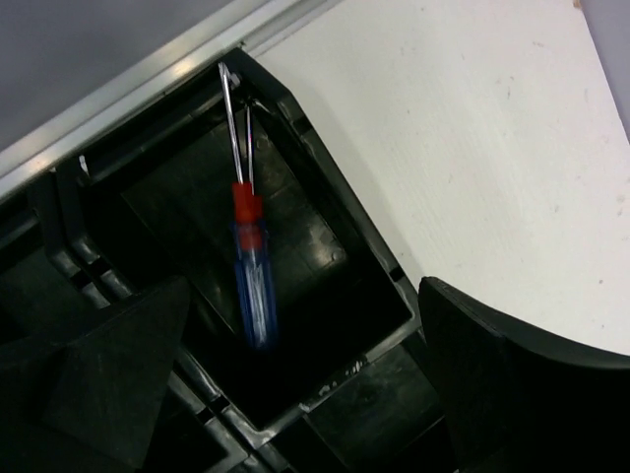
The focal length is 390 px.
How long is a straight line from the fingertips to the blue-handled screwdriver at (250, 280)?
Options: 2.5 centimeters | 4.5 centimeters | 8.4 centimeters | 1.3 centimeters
8.4 centimeters
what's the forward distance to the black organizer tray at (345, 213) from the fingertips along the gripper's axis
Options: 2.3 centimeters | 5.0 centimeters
5.0 centimeters
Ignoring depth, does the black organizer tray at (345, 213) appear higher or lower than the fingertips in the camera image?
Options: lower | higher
higher
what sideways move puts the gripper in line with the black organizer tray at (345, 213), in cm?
Right: 1.9 centimeters
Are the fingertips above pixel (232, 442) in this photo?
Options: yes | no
yes
